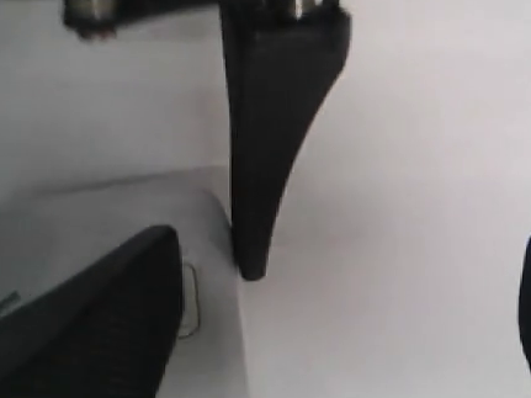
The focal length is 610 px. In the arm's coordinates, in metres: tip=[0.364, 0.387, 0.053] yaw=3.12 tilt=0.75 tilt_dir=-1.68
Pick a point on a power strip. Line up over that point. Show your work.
Power strip: at (89, 219)
Spot straight below the gripper: (324, 329)
Offset right in the image ~ -0.067 m
Offset up in the image ~ 0.026 m
Image right, in the arm's axes = (cos(yaw), sin(yaw)) = (cos(3.12), sin(3.12)) = (-1.000, 0.022)
Image up, in the arm's axes = (-sin(yaw), cos(yaw)) = (-0.022, -1.000)
Move = offset right * image right + offset up * image up = -0.067 * (-1.000, 0.022) + 0.026 * (-0.022, -1.000) = (0.066, -0.027) m
Goal = tip + move = (0.364, 0.387) + (0.066, -0.027) = (0.430, 0.360) m
Length of the move = sqrt(0.066**2 + (-0.027)**2) = 0.071 m
Lined up before the move (within 0.02 m)? 0.071 >= 0.02, so no
